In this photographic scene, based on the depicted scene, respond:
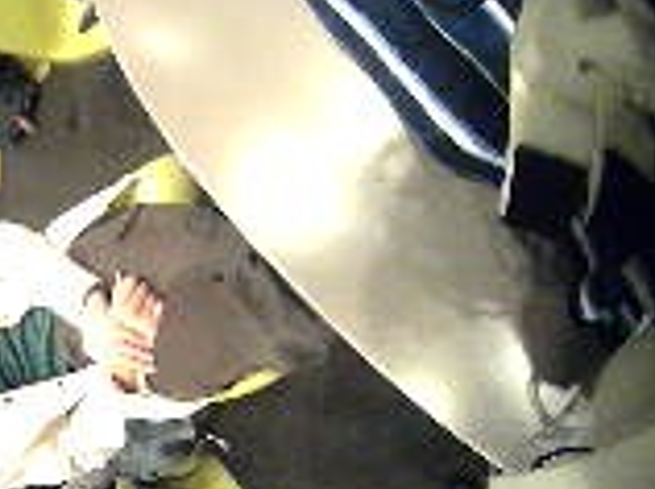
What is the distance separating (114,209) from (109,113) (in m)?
0.883

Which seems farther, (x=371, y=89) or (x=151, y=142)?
(x=151, y=142)

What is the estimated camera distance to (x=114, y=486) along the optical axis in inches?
29.39

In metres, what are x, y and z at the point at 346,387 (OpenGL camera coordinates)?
(0.085, -0.440, -0.979)

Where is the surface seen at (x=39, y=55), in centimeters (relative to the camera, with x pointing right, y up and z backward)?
(-59.2, 48.4, -44.4)

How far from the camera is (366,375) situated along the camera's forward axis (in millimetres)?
960

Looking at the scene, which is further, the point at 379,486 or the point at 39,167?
the point at 39,167

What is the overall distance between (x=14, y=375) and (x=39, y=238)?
267 millimetres

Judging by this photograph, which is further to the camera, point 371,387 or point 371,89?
point 371,387

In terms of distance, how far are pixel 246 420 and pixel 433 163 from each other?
1224 millimetres

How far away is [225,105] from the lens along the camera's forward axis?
150 mm

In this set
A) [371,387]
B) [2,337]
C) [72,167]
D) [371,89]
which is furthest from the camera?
[72,167]

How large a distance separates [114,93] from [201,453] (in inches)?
63.87

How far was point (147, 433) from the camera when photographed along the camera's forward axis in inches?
32.40

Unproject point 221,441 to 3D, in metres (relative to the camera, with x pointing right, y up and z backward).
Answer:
(-0.356, -0.806, -1.084)

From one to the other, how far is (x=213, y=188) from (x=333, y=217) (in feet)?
0.213

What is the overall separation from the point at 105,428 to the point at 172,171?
510 millimetres

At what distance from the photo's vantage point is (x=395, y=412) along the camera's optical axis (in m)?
0.949

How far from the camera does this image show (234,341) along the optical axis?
0.289 meters

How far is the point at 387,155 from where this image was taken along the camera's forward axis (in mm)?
138

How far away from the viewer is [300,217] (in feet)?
0.492

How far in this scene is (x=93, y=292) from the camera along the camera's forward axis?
1.193ft

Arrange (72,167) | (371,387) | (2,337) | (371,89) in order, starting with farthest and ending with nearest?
(72,167) > (371,387) > (2,337) > (371,89)
